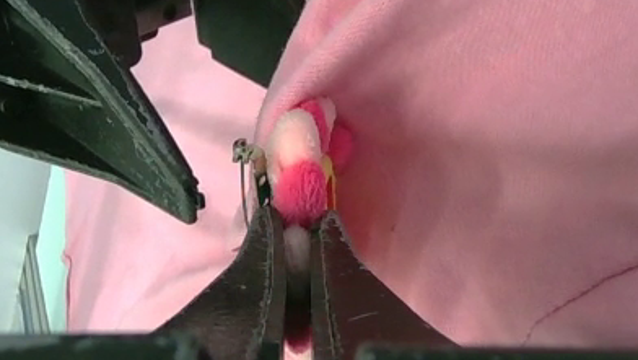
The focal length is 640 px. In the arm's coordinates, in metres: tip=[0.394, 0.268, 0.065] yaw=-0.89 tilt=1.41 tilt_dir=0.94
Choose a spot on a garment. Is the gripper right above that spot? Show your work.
Garment: pixel (557, 31)
Where the gripper would land: (447, 243)
Gap right in the image ≈ 0.045 m
Gap up in the image ≈ 0.042 m
Image right, in the arm's axes = (cos(yaw), sin(yaw)) = (cos(-0.89), sin(-0.89)) = (0.629, -0.777)
Image up, in the arm's axes = (-sin(yaw), cos(yaw)) = (0.777, 0.629)
Move = gap right * image right + gap up * image up = 0.045 * (0.629, -0.777) + 0.042 * (0.777, 0.629) = (0.061, -0.009) m
Goal = tip + move = (0.394, 0.268) + (0.061, -0.009) = (0.455, 0.259) m
Distance to move = sqrt(0.061^2 + (-0.009)^2) = 0.062 m
Lined up (within 0.02 m)? 0.062 >= 0.02, so no
